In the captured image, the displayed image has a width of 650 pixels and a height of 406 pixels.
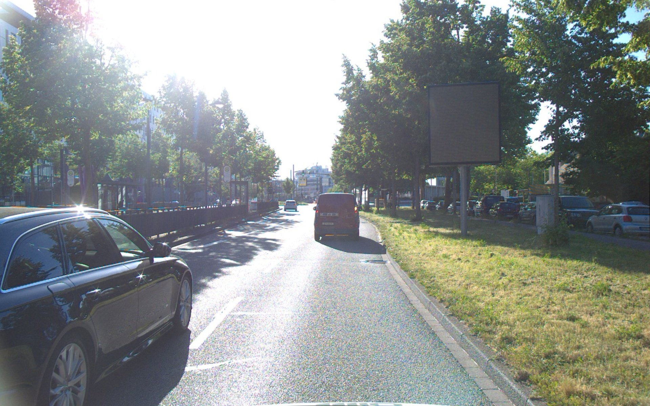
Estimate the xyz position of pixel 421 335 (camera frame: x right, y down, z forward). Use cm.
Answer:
(110, 157, 659)

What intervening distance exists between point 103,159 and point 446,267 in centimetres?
3747

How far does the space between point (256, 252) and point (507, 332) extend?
37.3 feet

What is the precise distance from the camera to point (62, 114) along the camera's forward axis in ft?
43.5

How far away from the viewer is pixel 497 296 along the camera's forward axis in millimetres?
8205

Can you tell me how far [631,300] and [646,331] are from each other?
6.55 ft

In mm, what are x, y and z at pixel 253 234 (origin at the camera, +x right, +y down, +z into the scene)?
(-3476, 1515, 24621)

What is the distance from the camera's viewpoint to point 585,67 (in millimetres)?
13910

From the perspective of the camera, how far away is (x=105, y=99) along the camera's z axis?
47.2ft

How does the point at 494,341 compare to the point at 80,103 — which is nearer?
the point at 494,341

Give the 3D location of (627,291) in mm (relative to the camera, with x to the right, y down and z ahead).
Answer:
(4452, 1310, 8182)

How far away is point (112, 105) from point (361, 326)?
9.63 m

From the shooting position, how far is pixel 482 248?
1472 centimetres

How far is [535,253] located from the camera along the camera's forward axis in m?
13.5

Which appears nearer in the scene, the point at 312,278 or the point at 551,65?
the point at 312,278

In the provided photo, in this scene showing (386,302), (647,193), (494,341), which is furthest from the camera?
(647,193)

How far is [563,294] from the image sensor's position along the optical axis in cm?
788

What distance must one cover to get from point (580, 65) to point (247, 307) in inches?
420

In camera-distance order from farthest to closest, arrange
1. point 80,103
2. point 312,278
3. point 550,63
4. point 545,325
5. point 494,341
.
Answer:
1. point 550,63
2. point 80,103
3. point 312,278
4. point 545,325
5. point 494,341

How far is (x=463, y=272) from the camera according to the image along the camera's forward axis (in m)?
10.5

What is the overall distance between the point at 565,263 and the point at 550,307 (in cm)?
475

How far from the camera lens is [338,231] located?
20168 mm

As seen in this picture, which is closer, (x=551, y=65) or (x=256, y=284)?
(x=256, y=284)
